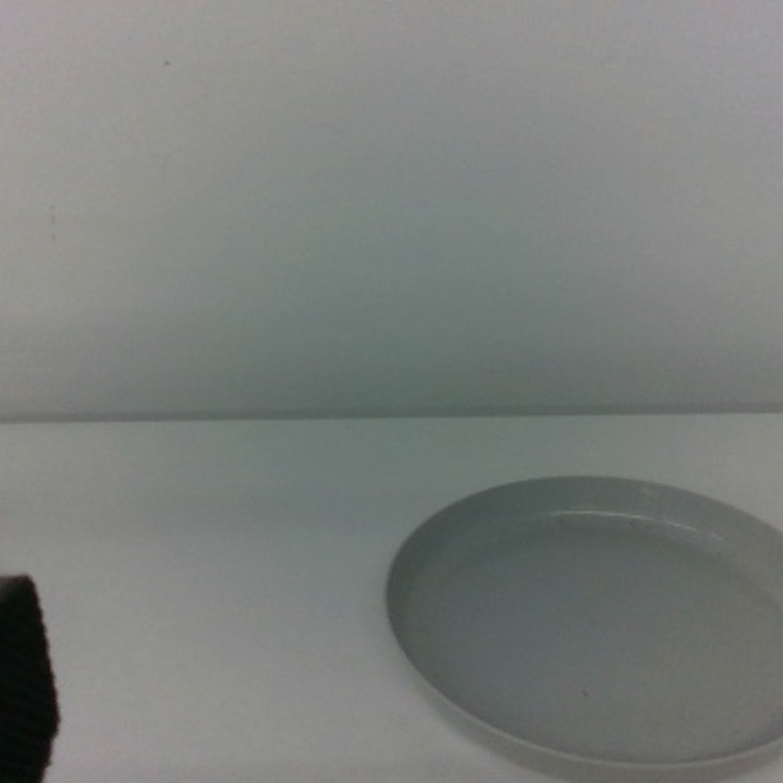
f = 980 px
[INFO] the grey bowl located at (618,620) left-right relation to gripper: right
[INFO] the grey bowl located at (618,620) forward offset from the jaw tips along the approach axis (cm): 28
